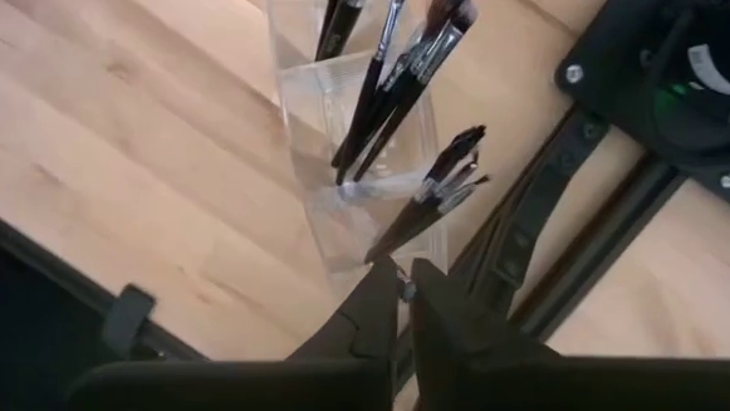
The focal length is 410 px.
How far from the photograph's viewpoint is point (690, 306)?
0.881 feet

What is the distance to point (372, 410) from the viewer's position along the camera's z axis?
0.037 meters

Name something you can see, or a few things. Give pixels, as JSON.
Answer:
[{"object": "organiser", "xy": [367, 169]}]

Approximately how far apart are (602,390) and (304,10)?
275 mm

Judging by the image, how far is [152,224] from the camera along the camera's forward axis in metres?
0.308

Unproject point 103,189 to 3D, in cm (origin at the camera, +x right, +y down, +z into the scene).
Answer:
(-19.9, -1.2, 30.7)

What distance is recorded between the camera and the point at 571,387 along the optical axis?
3.8 cm

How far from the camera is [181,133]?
290 mm

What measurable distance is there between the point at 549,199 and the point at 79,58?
0.335 meters

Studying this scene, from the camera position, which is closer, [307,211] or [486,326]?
[486,326]

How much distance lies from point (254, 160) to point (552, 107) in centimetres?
20.1

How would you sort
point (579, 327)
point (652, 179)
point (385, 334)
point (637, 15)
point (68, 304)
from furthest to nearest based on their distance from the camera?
point (68, 304) → point (579, 327) → point (652, 179) → point (637, 15) → point (385, 334)

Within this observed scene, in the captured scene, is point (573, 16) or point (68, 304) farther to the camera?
point (68, 304)

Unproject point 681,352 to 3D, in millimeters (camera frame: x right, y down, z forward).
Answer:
(216, 100, 276)

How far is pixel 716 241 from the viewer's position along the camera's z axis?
25.8cm

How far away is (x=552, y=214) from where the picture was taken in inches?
10.56

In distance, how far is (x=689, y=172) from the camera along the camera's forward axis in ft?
0.762
